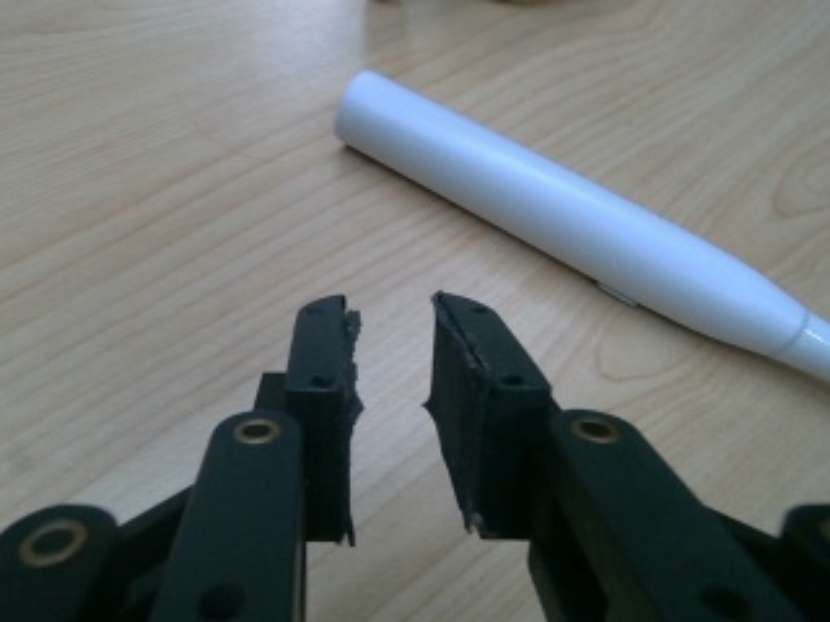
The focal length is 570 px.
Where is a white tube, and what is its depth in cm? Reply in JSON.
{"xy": [647, 257], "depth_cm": 16.1}
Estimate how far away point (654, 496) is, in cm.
5.8
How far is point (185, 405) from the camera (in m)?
0.152
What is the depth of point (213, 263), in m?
0.174
